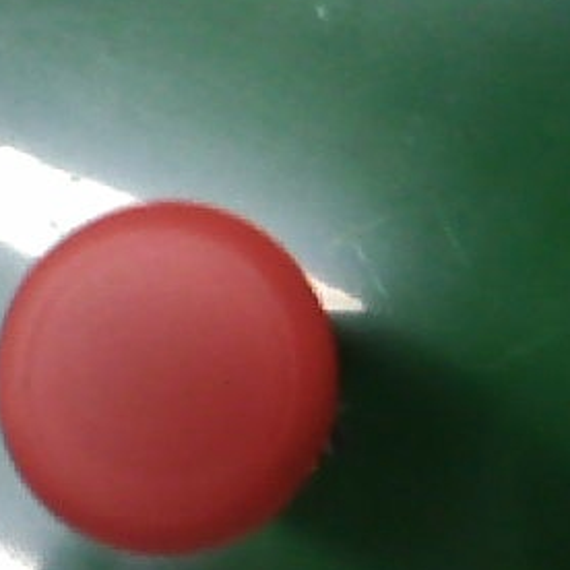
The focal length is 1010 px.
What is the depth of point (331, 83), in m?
0.18
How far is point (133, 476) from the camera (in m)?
0.11
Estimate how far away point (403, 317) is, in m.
0.18
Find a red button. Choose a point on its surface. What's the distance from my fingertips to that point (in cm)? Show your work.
Where the fingertips would meet: at (292, 555), depth ≈ 11.7 cm
Red button: at (166, 364), depth ≈ 10.8 cm
Ahead = object depth − fingertip depth = 10.8 − 11.7 = -0.9 cm
Right of the fingertips ≈ -1.3 cm
Down from the fingertips ≈ -2.3 cm
Straight-line distance = √(ahead² + right² + down²) = √((-0.9)² + (-1.3)² + (-2.3)²) = 2.8 cm
